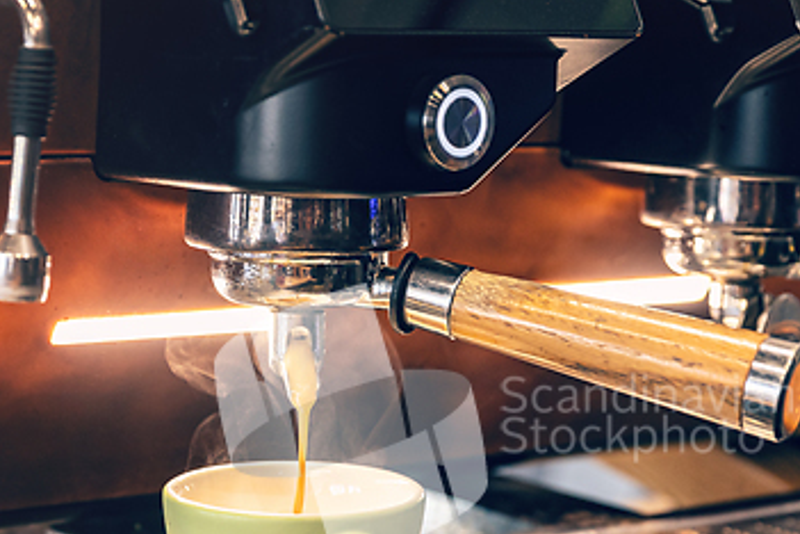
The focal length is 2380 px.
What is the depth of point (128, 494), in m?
0.957
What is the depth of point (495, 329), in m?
0.797
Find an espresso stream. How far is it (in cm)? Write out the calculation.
Position in the image: (301, 400)
Opposite edges: (301, 327), (301, 512)
Apparent size = 512 - 327 = 185 px
Physical size ≈ 6.7 cm
Distance from the camera = focal length * physical size / apparent size = 2380 * 6.7 / 185 = 86.2 cm
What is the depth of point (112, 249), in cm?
91.7
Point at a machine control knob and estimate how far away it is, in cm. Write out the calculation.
Position in the image: (456, 124)
Opposite edges: (450, 170), (466, 76)
Apparent size = sqrt((466 - 450)^2 + (170 - 76)^2) = 95 px
Physical size ≈ 3.2 cm
Distance from the camera = focal length * physical size / apparent size = 2380 * 3.2 / 95 = 80.2 cm
